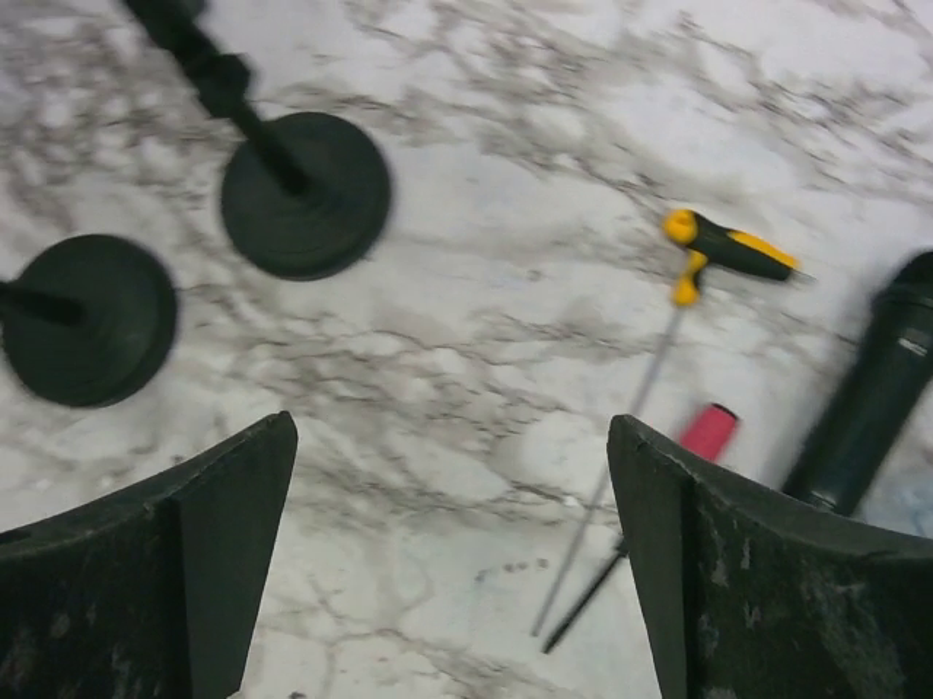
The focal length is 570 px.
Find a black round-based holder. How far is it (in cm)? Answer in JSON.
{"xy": [89, 313], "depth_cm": 34.6}
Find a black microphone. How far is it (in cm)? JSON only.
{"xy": [847, 444], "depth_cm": 28.3}
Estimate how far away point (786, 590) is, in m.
0.064
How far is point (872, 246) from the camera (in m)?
0.334
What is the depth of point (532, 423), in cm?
33.1
